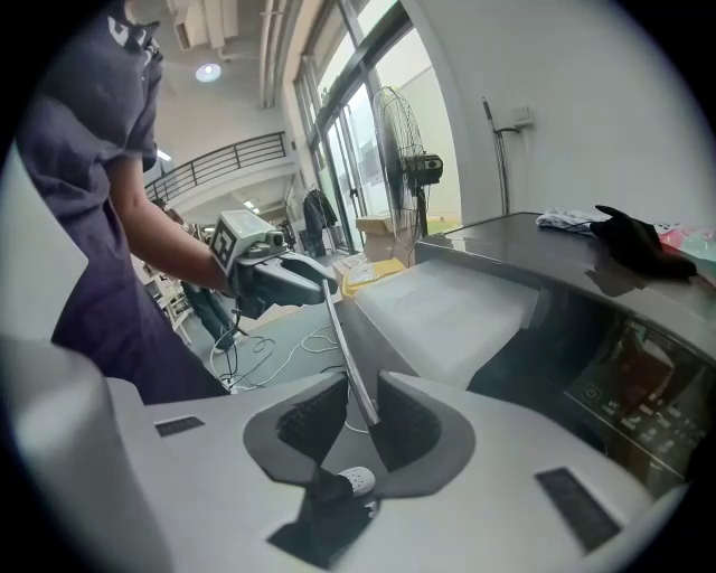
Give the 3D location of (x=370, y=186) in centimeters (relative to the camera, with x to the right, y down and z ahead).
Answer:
(12.4, -136.7, 205.9)

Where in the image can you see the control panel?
(638, 404)

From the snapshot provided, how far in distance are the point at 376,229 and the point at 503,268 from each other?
4.205 ft

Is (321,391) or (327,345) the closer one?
(321,391)

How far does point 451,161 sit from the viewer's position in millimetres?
966

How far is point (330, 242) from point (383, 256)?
2891 millimetres

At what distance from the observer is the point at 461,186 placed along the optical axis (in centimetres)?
74.7

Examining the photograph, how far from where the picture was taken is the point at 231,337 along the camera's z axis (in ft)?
4.868

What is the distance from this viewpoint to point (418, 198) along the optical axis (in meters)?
0.809

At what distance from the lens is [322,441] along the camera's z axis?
75 millimetres

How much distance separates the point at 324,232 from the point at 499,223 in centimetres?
397.1

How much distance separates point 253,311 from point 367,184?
2378mm

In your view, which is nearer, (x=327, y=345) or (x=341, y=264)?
(x=327, y=345)

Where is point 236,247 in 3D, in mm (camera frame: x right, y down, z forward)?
(-162, -53, 187)

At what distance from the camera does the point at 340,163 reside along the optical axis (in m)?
2.470

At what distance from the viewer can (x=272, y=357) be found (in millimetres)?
1319

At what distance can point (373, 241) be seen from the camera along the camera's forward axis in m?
1.523

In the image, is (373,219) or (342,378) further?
(373,219)
